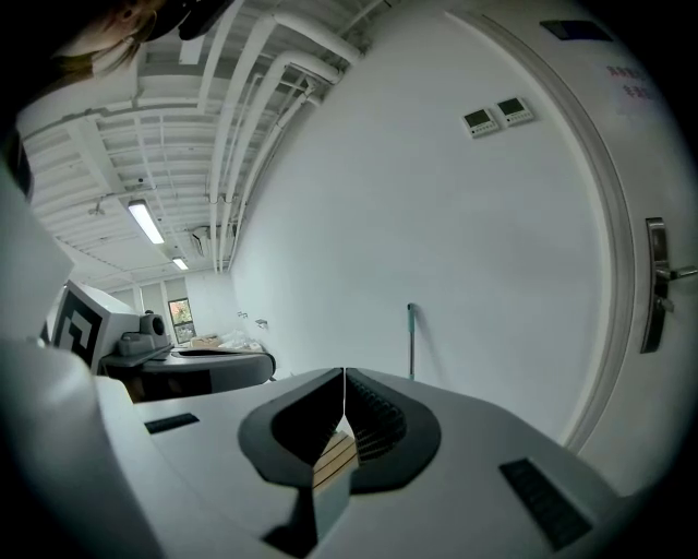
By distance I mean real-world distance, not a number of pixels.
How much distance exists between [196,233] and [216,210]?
4.023 feet

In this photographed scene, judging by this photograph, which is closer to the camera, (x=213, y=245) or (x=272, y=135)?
(x=272, y=135)

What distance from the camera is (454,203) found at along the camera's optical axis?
446 mm

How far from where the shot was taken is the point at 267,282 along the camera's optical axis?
1741 mm

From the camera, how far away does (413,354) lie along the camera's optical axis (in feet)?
1.976

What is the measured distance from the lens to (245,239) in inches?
89.54

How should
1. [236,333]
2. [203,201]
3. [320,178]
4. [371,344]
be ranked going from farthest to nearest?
1. [236,333]
2. [203,201]
3. [320,178]
4. [371,344]

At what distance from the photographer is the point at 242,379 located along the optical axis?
9.5cm

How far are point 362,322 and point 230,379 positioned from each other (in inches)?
29.03

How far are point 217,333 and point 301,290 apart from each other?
461.1 centimetres

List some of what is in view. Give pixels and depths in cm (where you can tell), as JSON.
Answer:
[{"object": "pole", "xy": [411, 341], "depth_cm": 58.8}, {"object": "lever handle", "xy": [657, 285]}]

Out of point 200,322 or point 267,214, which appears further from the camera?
point 200,322

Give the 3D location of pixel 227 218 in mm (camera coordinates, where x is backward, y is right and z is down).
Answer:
(-1891, -1640, -846)

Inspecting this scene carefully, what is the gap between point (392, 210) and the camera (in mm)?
604

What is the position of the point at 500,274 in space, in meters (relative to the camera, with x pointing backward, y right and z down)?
(-0.382, 0.446, -0.018)

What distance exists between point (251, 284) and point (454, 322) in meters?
2.593

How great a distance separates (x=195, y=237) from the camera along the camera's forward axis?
2282mm

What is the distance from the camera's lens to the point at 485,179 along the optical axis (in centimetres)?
36.3
